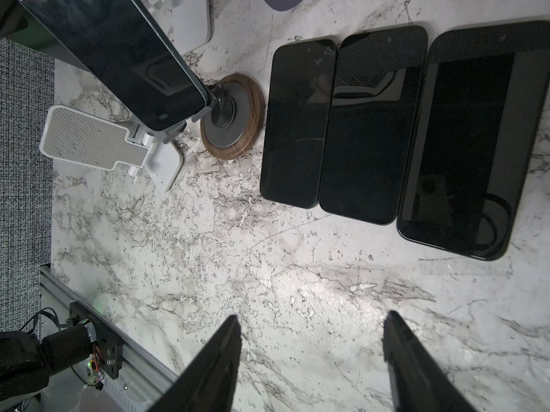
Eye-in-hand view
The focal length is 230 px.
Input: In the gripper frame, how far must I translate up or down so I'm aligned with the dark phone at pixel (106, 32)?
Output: up 112 mm
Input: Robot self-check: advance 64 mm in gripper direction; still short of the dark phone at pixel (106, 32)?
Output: yes
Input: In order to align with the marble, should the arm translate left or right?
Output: right
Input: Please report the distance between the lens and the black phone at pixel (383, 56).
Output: ~187 mm
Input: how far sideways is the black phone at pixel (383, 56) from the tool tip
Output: right 67 mm
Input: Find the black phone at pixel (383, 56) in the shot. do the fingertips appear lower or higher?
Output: lower
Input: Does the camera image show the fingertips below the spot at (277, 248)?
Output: yes
